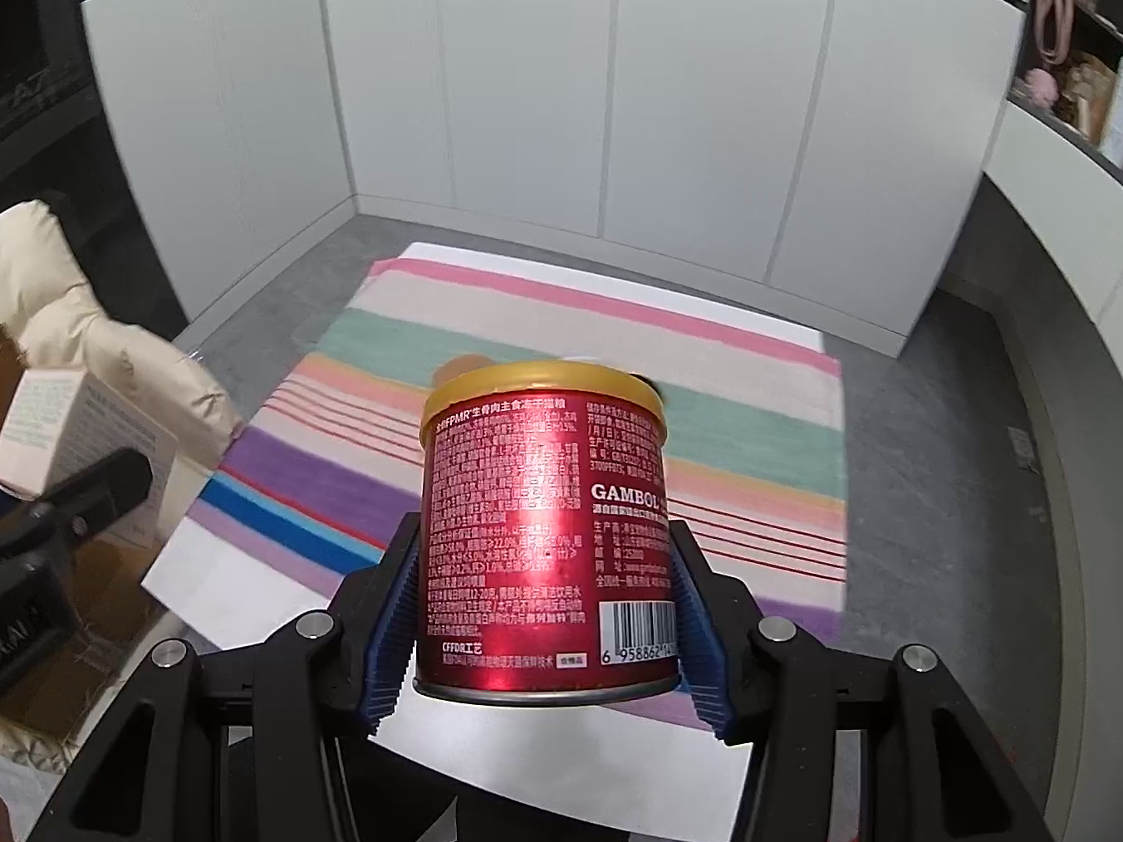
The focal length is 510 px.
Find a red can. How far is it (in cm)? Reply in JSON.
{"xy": [546, 530], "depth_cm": 8.4}
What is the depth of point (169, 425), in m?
0.451
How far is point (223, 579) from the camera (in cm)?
34.8
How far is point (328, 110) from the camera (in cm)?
135.8
